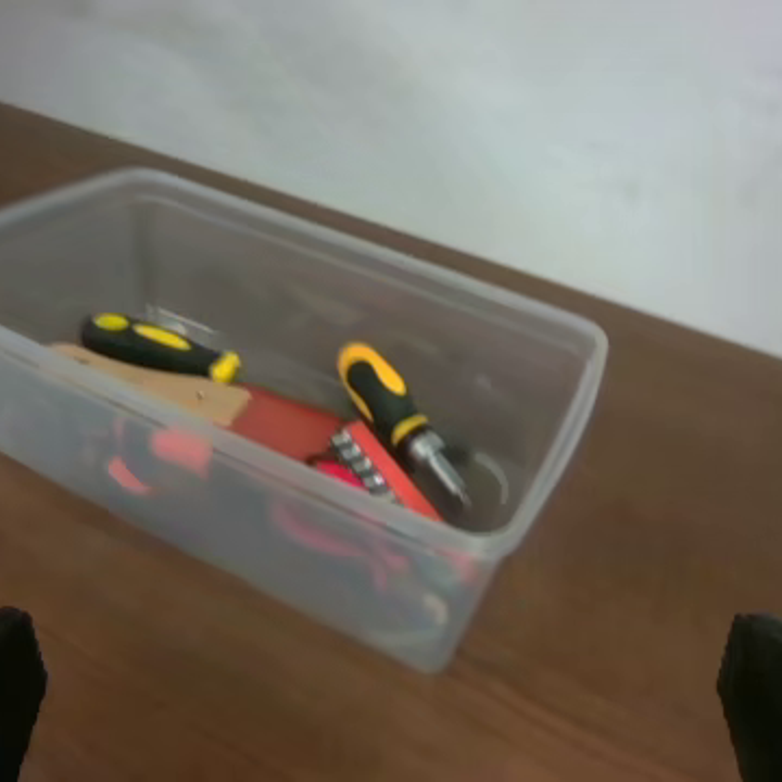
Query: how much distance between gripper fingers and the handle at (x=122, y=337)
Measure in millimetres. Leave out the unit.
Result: 379
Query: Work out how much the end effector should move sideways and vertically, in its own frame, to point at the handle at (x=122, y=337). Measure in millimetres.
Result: left: 160, then down: 80
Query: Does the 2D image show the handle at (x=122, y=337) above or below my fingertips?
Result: above
